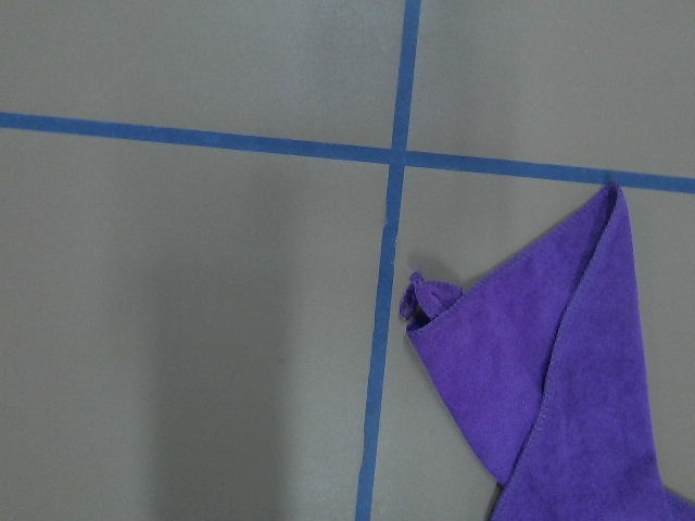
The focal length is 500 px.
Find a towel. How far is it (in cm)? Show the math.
Pixel: (532, 355)
Edges: (443, 399), (642, 354)
Size in pixels = √((642 − 443)² + (399 − 354)²) = 204 px
Actual size ≈ 13.2 cm
Depth = focal length × actual size ÷ size in pixels = 500 × 13.2 ÷ 204 = 32.4 cm
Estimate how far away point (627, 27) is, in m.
0.320
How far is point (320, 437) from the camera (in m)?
0.322
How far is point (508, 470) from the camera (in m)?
0.319
